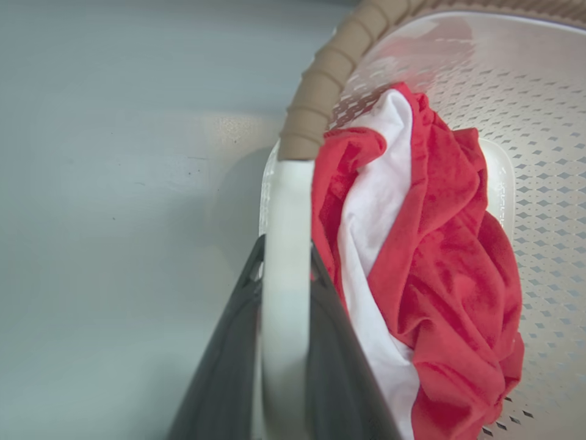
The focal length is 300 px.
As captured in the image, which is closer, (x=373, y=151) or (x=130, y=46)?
(x=373, y=151)

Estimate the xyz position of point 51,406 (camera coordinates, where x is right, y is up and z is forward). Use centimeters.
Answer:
(-15.9, -12.3, 18.7)

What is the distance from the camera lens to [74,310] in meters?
0.186

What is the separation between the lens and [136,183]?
192 millimetres

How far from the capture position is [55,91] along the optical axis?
0.173 metres

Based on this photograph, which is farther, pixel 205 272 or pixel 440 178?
pixel 205 272

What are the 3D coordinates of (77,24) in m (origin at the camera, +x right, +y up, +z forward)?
(-0.132, 0.120, 0.172)

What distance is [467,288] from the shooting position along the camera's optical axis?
15.4 centimetres

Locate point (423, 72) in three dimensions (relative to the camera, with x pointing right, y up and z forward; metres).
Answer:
(0.060, 0.068, 0.139)

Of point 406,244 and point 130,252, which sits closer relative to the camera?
point 406,244

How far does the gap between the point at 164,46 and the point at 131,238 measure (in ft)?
0.419

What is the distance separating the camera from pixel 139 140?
0.190 m

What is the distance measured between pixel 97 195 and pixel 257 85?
128 millimetres

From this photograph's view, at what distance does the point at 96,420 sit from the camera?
196 mm

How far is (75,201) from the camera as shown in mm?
181

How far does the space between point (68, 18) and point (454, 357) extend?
0.284m

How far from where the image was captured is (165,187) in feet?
0.646

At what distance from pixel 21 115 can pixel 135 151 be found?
6.8cm

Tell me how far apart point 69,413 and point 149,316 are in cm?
8.3

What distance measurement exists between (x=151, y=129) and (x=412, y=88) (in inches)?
6.24

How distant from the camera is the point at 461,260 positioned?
160mm
